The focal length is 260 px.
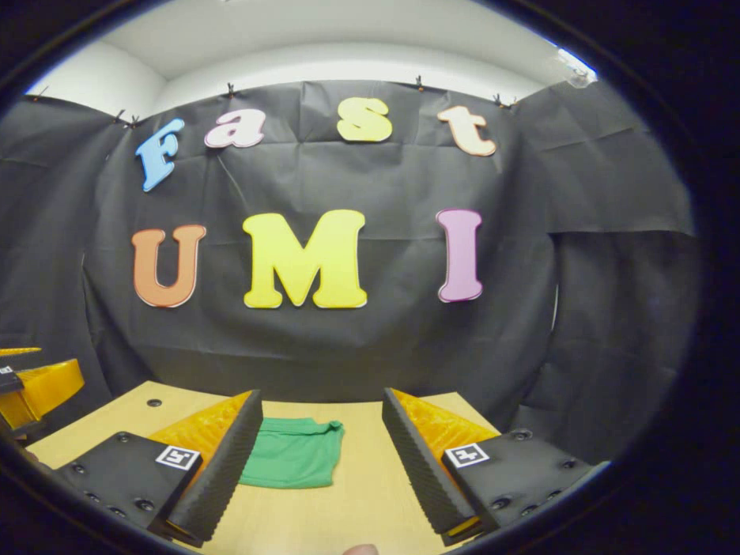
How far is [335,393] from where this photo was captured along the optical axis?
71.5cm

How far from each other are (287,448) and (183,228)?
30.91 inches

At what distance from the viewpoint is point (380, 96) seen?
2.680ft

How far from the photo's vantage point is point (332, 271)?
71.6 centimetres

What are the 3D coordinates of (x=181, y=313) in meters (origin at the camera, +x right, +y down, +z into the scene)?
(-0.579, 0.127, 0.621)

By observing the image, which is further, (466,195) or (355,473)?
(466,195)

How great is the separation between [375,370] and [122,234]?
1.051 meters

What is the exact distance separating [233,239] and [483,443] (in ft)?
2.588

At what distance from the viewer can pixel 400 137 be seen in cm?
80.6

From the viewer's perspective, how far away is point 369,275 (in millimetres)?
730

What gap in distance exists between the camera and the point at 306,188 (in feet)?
2.411

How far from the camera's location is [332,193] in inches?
29.36

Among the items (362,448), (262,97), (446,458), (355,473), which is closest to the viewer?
(446,458)

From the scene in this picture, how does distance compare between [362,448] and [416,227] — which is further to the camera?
[416,227]

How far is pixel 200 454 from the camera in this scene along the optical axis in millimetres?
56

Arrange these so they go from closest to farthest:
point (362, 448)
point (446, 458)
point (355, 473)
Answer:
point (446, 458)
point (355, 473)
point (362, 448)

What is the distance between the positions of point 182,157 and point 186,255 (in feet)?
1.506

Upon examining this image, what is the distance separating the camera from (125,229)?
0.582 metres

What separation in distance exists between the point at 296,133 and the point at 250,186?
29.8cm

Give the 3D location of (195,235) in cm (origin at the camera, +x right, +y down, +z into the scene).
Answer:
(-53.1, -15.7, 64.1)

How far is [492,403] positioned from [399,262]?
0.715m

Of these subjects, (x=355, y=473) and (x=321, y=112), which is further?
(x=321, y=112)

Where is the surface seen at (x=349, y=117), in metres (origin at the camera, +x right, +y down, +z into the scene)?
(-0.042, -0.702, 0.799)
